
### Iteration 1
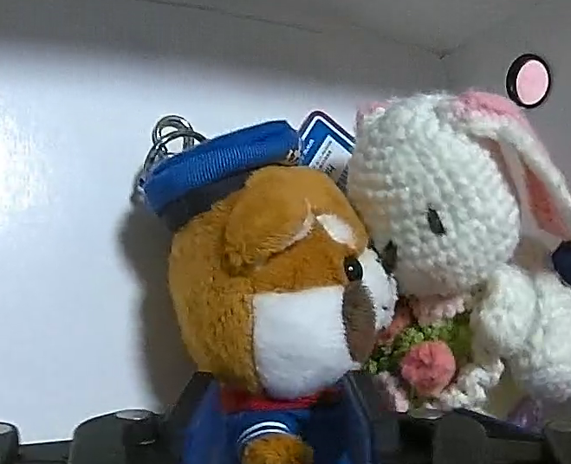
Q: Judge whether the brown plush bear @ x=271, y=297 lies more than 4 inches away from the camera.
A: yes
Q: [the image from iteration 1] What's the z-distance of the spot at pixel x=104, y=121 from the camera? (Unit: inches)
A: approximately 7.9 inches

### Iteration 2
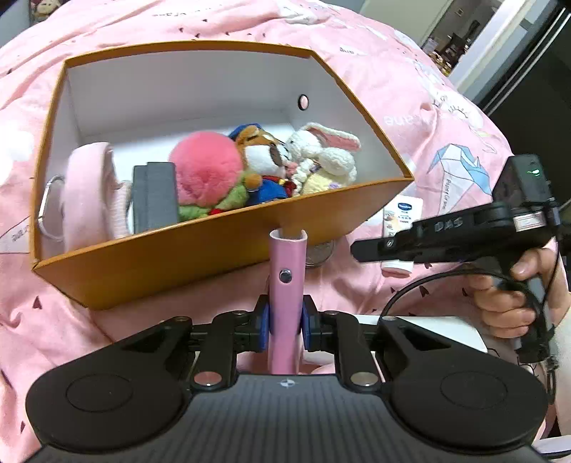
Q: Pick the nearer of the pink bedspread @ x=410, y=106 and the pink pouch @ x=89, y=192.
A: the pink pouch
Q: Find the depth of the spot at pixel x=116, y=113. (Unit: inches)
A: approximately 8.7 inches
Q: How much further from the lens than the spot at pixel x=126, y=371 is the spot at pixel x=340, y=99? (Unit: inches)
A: approximately 7.5 inches
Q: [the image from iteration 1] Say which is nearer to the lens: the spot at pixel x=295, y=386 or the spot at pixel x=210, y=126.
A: the spot at pixel x=295, y=386
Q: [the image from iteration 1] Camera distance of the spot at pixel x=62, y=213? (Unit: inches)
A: approximately 7.4 inches
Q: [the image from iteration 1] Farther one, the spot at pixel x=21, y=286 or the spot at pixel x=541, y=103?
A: the spot at pixel x=541, y=103
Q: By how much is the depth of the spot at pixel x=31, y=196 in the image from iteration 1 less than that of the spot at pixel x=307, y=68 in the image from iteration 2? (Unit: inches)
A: 3.4 inches
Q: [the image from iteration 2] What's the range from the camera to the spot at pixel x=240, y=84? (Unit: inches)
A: approximately 10.4 inches
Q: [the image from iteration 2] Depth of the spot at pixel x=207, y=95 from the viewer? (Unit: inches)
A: approximately 10.3 inches
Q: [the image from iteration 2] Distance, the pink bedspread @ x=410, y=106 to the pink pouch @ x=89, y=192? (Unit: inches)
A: approximately 16.7 inches
